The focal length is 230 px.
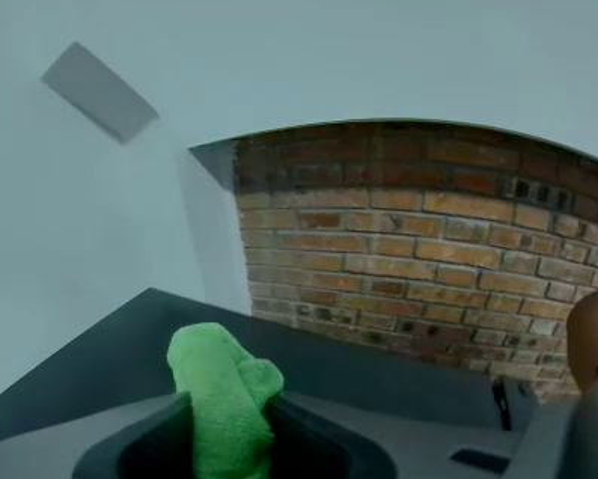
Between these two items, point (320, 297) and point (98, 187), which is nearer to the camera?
point (98, 187)

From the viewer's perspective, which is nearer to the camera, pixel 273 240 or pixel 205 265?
pixel 205 265

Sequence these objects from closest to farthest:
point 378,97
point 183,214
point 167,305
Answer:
point 167,305 → point 378,97 → point 183,214

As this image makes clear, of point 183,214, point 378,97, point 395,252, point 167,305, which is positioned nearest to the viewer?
point 167,305

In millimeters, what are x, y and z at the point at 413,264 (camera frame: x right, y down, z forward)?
(300, 57, 600)

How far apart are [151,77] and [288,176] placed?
38.3 centimetres

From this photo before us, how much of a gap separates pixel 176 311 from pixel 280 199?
1.528 feet

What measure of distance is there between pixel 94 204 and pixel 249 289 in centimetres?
53.6

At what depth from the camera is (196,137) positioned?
44.1 centimetres

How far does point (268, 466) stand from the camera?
0.224 feet

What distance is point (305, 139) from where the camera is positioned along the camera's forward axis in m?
0.554

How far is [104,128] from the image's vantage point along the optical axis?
37.3cm

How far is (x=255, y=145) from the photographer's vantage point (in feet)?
1.908

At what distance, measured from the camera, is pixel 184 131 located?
1.426ft

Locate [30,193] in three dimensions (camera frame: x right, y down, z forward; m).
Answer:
(-0.452, -0.109, 0.225)

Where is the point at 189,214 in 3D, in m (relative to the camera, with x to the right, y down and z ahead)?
(-0.242, -0.063, 0.473)

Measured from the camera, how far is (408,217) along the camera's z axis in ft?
1.859

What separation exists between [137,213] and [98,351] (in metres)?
0.441

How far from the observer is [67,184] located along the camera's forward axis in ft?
0.974

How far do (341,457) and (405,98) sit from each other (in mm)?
450

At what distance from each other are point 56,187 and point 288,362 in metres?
0.500

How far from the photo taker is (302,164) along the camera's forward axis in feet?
1.895

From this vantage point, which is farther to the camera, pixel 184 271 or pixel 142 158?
pixel 184 271
